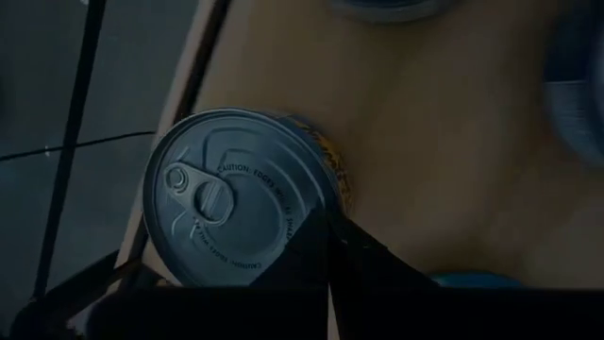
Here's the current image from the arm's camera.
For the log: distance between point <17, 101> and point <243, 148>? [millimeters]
About 1377 mm.
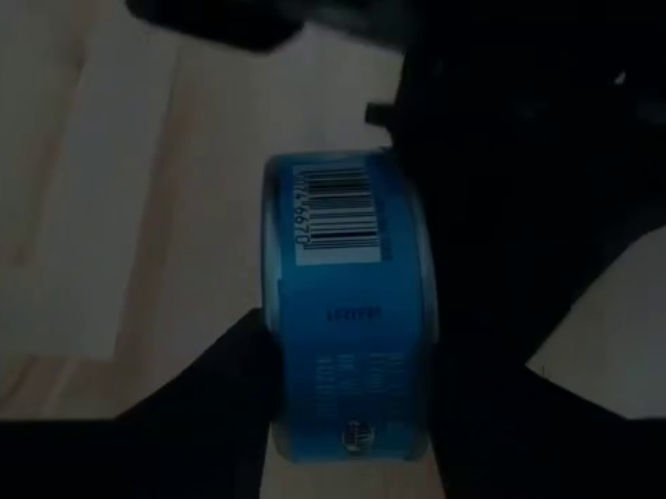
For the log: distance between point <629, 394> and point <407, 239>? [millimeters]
About 131 mm.
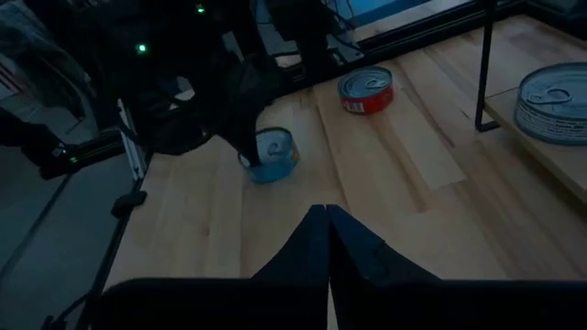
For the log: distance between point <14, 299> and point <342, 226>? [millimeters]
About 2406 mm.
